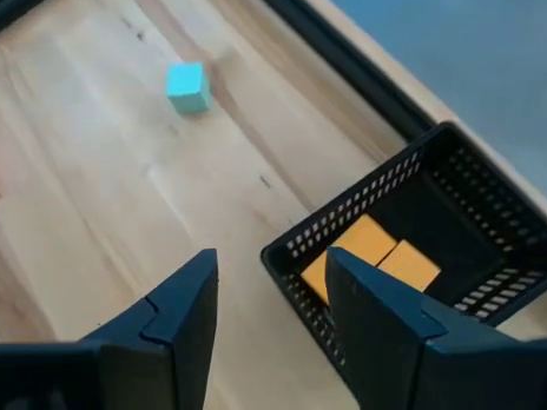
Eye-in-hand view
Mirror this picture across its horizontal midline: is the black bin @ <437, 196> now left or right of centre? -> right
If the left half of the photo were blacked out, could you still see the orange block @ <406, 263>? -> yes
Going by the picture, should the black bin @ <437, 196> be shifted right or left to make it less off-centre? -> left
